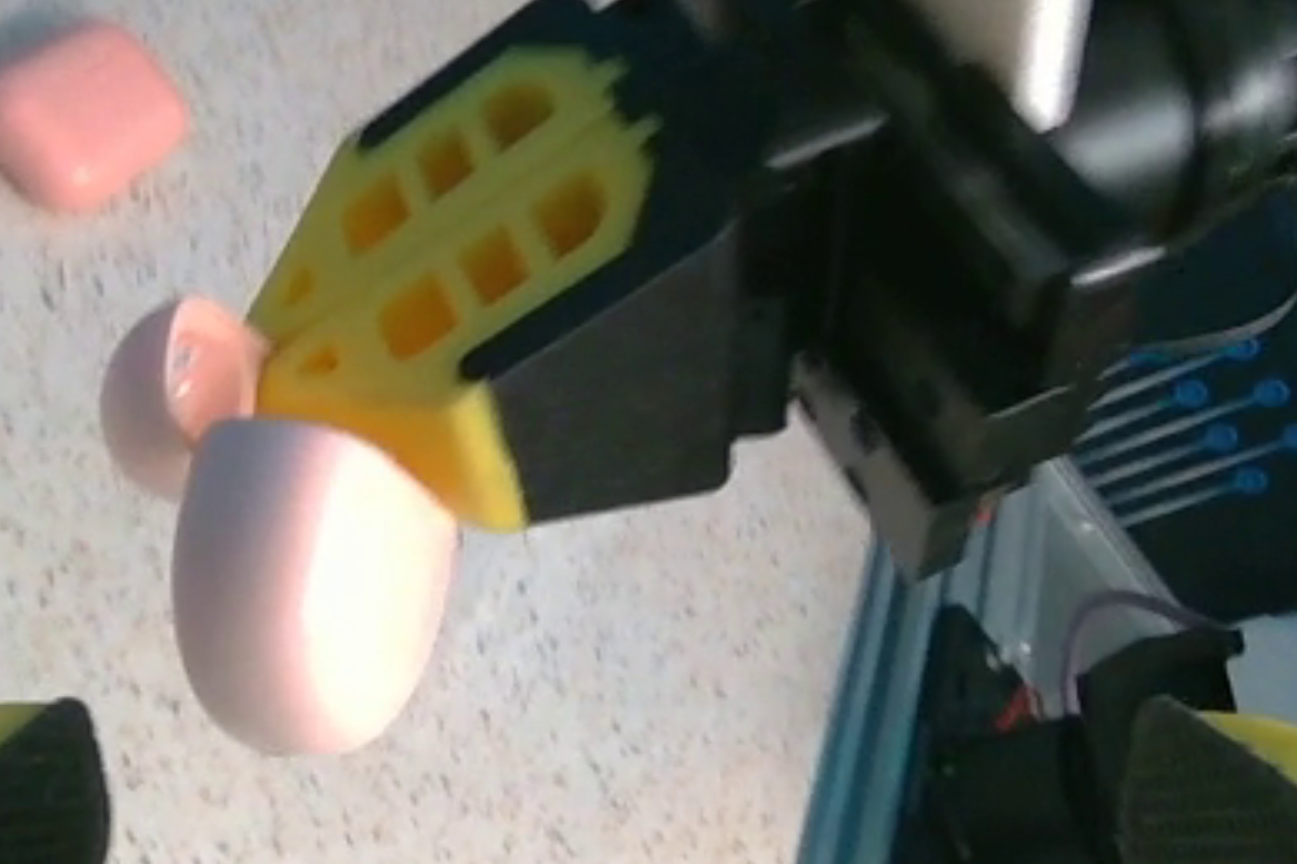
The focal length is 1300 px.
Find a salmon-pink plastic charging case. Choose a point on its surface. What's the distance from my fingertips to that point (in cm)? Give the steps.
Where the fingertips would meet: pixel (614, 775), depth ≈ 9.3 cm
Salmon-pink plastic charging case: pixel (75, 118), depth ≈ 34.7 cm
Forward = object depth - fingertip depth = 34.7 - 9.3 = 25.4 cm
Right of the fingertips ≈ -14.1 cm
Down from the fingertips ≈ -8.3 cm
Total distance = √(forward² + right² + down²) = √(25.4² + (-14.1)² + (-8.3)²) = 30.2 cm
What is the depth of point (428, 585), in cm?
15.5
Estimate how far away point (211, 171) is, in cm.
40.1
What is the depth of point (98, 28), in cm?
36.6
